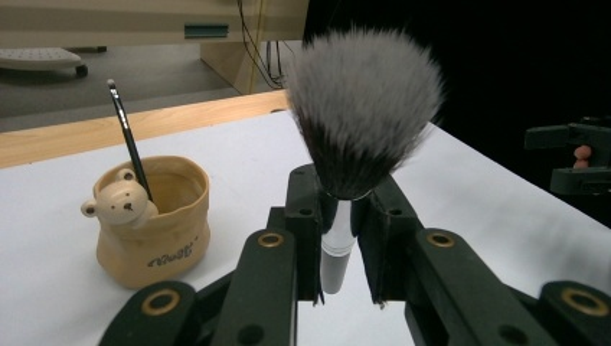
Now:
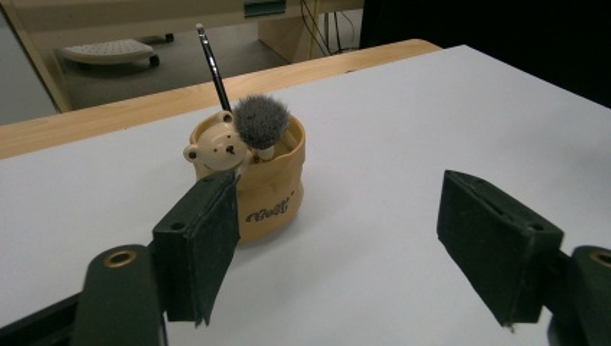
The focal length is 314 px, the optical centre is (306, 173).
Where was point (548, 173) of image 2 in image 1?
[431, 214]
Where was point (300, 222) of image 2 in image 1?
[206, 263]
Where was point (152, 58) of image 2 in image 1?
[78, 68]
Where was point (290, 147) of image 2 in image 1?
[196, 195]
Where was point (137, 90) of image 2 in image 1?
[59, 101]
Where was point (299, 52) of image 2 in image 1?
[240, 76]
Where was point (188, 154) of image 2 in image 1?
[85, 210]
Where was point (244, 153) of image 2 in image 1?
[144, 207]
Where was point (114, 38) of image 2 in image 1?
[32, 45]
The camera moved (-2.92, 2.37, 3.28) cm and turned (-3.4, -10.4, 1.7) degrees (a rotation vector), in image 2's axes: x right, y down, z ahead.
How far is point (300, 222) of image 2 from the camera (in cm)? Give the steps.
Match in image 1: (206, 263)
Lens distortion: small
Corrected for the turn = (206, 263) rotated by (3.4, 10.4, -1.7) degrees = (269, 242)
Shift in x = 269 - 300 = -31 px
Pixels from centre = 269 - 306 = -37 px
Depth = (focal length * move right - pixels from centre * move ahead) / shift = (314 * (-2.92) - (-37) * 3.28) / (-31) = (-916.88 - (-121.36)) / (-31) = -795.52 / (-31) = 25.7 cm
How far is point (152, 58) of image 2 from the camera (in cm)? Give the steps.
Match in image 1: (78, 68)
Lens distortion: small
Corrected for the turn = (78, 68) rotated by (3.4, 10.4, -1.7) degrees = (149, 65)
Shift in y = 65 - 58 = 7 px, too small to triangulate
Depth: about 167.2 cm
